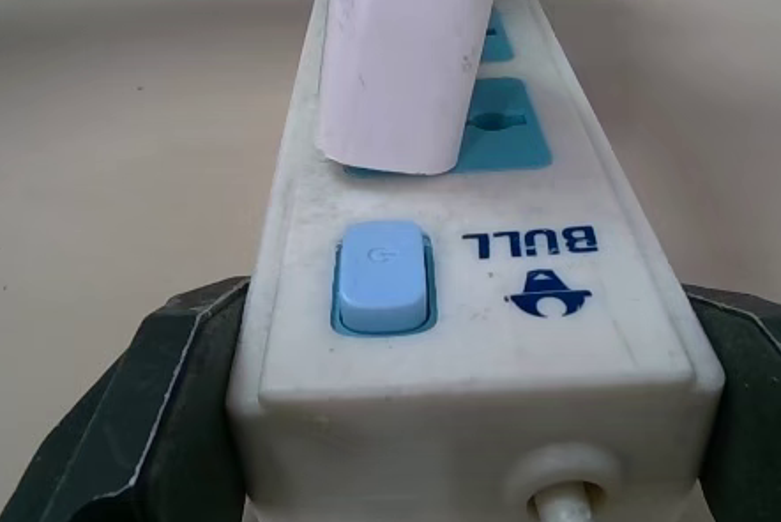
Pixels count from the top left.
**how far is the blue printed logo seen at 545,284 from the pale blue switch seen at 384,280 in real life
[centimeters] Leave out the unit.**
2.0

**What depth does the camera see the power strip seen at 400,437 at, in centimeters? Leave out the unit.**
7.9

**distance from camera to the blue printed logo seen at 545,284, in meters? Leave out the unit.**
0.088

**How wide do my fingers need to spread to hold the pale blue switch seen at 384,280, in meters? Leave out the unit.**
0.011

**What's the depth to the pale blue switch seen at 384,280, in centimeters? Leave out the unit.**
8.5

